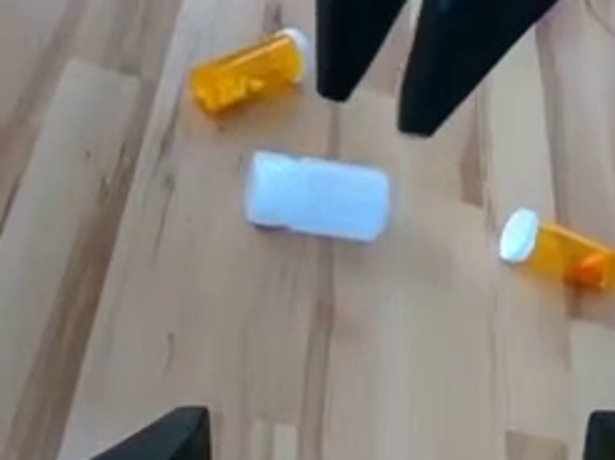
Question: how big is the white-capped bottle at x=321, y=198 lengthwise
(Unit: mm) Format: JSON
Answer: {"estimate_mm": 64}

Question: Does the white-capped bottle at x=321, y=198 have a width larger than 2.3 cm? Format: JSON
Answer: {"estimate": true}

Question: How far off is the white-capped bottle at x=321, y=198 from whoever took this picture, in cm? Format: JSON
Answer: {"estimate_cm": 36.5}

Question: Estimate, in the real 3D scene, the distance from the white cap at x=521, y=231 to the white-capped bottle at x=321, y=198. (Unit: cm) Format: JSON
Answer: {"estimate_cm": 10.8}

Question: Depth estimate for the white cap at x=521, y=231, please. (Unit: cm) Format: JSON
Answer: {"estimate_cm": 40.5}

